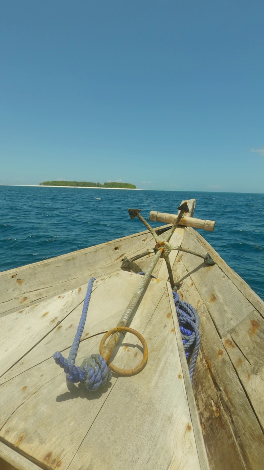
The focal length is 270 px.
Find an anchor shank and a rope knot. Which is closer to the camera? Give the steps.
Anchor shank: pixel (131, 307), depth: about 78.6 cm
Rope knot: pixel (90, 364), depth: about 59.4 cm
Depths: 59.4 < 78.6
Closer: rope knot
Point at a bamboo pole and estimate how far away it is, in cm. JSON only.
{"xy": [183, 221], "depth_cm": 149.3}
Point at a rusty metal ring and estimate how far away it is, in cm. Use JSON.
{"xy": [144, 351], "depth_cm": 64.7}
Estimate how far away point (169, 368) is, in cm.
65.0
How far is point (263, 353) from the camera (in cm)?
75.7
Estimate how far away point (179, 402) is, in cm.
57.8
